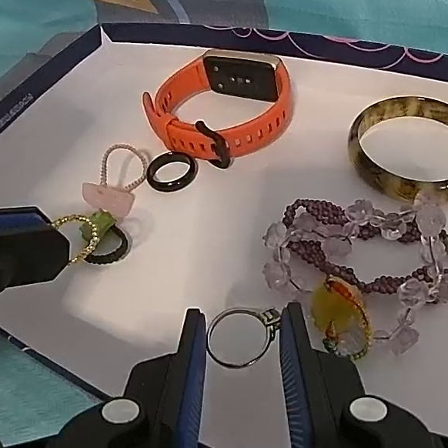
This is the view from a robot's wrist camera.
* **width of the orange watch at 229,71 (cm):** 6.7
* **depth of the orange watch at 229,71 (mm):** 230
